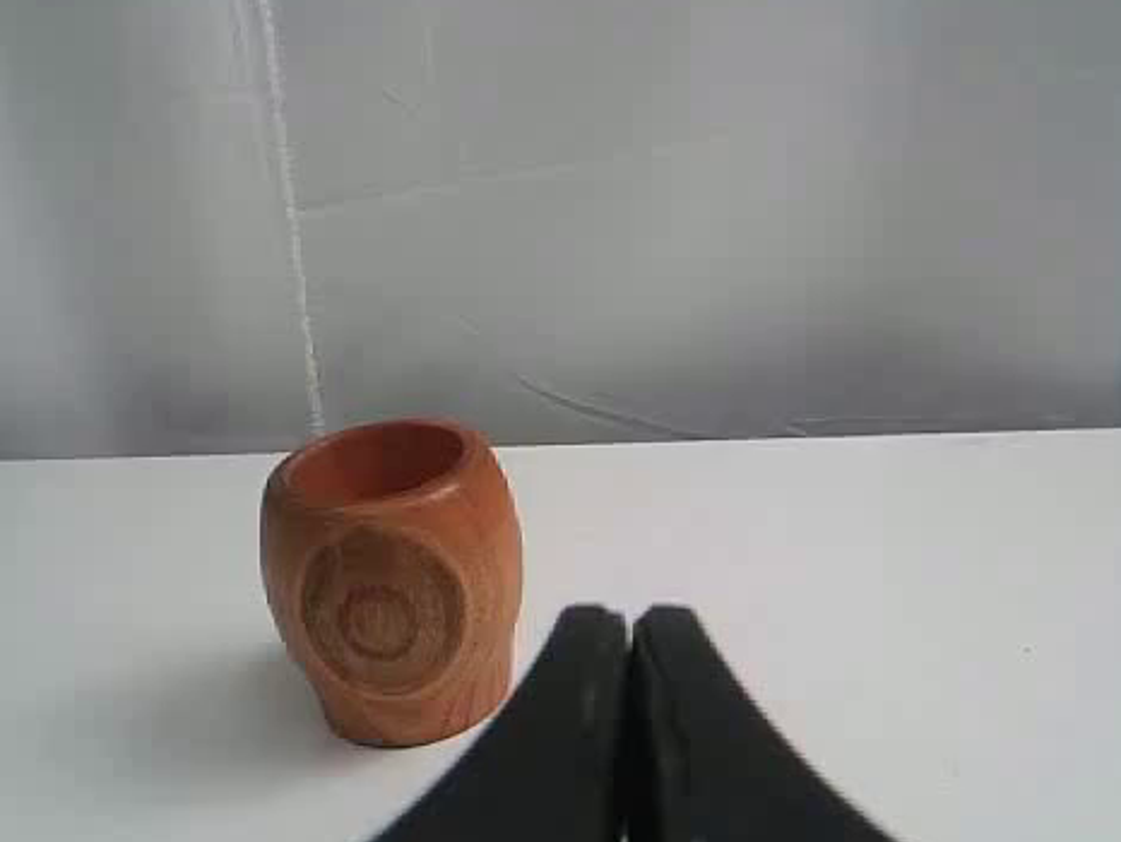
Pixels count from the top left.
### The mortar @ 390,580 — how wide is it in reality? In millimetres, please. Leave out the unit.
101

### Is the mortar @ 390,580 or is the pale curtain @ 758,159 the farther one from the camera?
pale curtain

